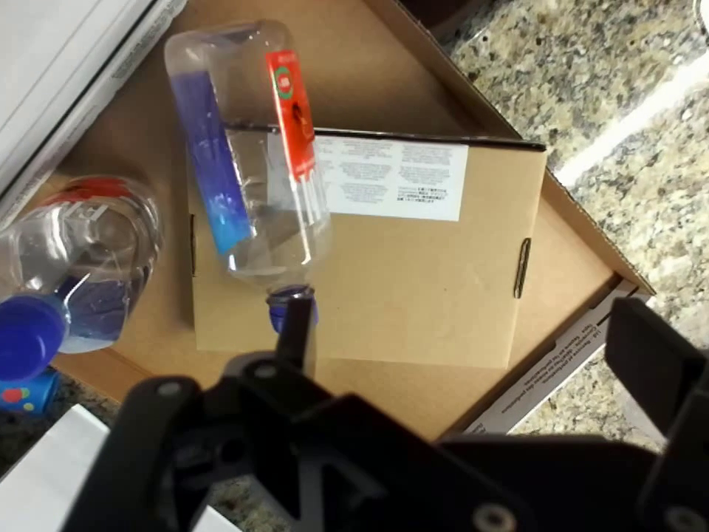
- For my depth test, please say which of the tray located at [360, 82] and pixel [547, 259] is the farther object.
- Pixel [547, 259] is the more distant one.
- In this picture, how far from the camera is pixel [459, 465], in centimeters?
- I'd say 7.8 centimeters.
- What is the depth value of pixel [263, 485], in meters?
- Pixel [263, 485] sits about 0.113 meters away.
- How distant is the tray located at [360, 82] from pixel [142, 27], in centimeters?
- Around 13.8 centimeters.
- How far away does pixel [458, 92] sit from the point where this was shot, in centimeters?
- 36.8 centimeters or so.
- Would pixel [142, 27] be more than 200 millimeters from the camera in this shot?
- Yes.
